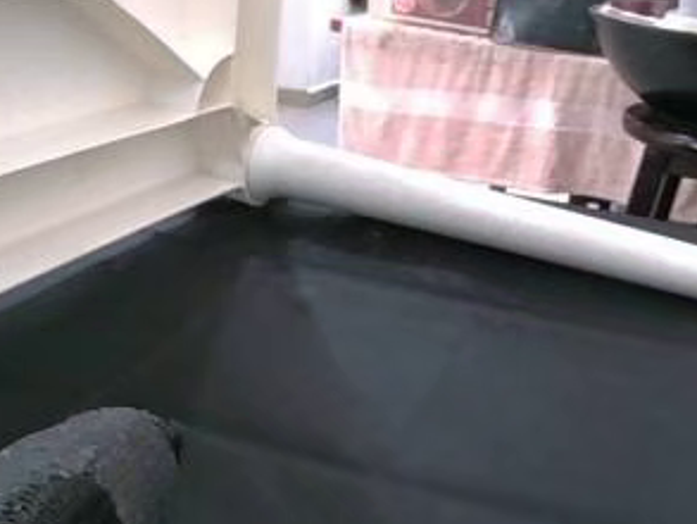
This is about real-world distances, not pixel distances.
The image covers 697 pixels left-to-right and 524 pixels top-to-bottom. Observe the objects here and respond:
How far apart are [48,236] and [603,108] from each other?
1.01 meters

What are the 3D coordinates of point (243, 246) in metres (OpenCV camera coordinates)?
(-0.059, -0.008, 0.558)

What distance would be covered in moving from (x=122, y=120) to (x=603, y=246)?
0.921 feet

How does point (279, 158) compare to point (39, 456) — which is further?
point (279, 158)

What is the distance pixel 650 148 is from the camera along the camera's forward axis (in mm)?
1113

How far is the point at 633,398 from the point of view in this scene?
43.1cm

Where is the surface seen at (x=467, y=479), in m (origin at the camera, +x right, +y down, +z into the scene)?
(0.046, 0.084, 0.364)

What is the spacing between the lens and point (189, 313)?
0.48 m

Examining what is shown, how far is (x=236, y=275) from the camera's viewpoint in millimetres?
523

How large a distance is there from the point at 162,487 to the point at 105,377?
32.9cm

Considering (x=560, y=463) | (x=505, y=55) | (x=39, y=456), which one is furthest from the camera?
(x=505, y=55)

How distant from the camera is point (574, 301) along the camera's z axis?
1.747 feet

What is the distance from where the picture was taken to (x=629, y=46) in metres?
1.06

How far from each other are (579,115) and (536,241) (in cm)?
82.5

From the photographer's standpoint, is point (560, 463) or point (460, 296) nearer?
point (560, 463)

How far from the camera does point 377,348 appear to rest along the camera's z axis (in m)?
0.46

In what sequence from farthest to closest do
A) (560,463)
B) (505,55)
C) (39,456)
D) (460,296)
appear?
(505,55), (460,296), (560,463), (39,456)

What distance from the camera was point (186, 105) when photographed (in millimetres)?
541

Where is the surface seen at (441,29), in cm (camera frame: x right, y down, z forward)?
(13.4, -32.9, 138.6)

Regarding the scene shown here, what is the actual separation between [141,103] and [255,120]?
92 millimetres

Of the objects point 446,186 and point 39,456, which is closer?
point 39,456

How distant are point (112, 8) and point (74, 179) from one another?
88mm

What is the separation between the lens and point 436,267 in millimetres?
561
